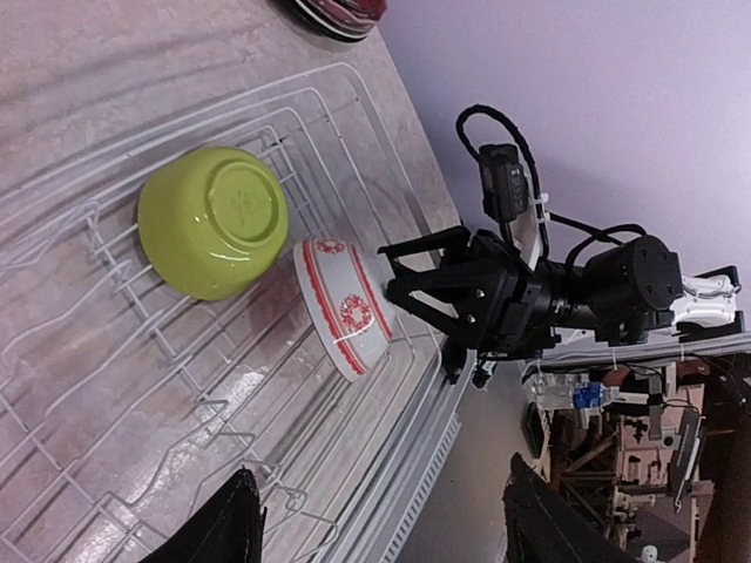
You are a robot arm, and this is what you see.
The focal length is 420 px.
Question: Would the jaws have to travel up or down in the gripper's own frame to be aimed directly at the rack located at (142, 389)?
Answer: down

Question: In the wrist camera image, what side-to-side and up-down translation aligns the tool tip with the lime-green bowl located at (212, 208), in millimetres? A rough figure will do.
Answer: left: 100 mm, up: 23 mm

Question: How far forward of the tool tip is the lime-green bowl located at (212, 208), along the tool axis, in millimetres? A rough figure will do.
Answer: 171 mm

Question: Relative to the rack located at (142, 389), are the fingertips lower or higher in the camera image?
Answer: lower

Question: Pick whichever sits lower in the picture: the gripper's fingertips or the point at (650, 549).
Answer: the point at (650, 549)

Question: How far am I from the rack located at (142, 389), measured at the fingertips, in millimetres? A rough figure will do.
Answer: 225 mm

